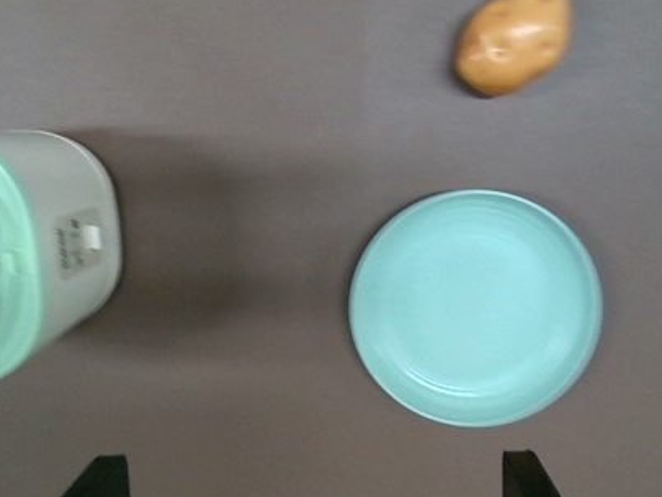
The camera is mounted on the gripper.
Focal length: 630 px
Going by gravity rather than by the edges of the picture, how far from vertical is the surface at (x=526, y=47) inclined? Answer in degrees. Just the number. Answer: 77
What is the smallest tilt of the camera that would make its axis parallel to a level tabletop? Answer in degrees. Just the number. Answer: 77
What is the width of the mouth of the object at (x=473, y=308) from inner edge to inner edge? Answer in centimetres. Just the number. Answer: 18.9
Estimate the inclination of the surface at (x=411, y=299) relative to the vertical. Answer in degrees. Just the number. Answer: 88
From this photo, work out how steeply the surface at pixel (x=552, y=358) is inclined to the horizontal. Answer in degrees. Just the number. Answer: 19
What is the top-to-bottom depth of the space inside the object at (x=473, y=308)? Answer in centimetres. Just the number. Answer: 1.4
